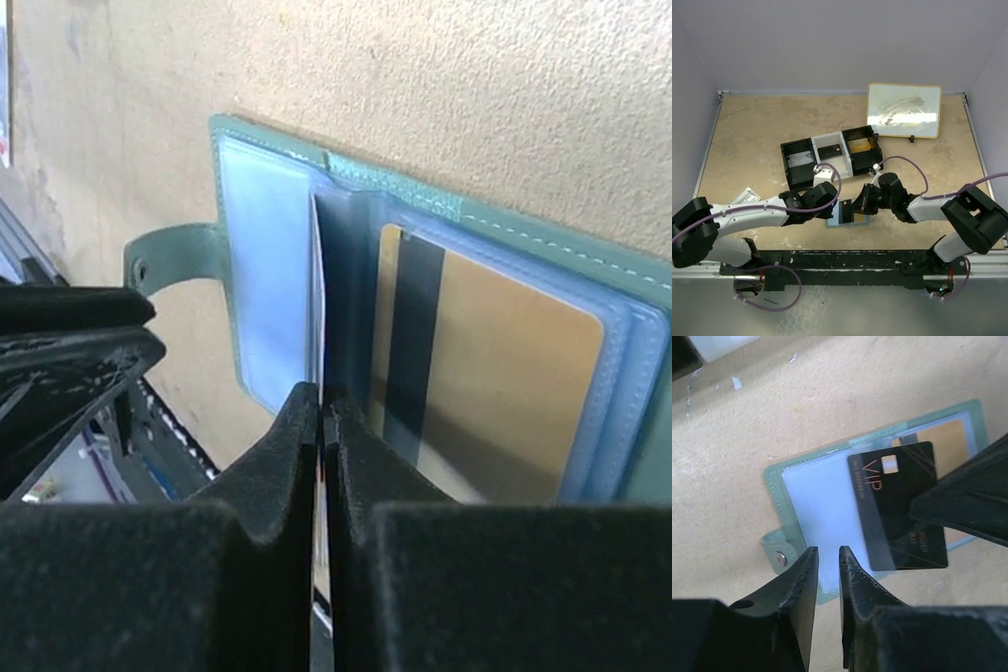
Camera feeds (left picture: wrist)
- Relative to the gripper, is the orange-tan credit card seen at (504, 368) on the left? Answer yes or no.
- No.
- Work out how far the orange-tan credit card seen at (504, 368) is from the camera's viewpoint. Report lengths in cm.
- Approx. 12.6cm.
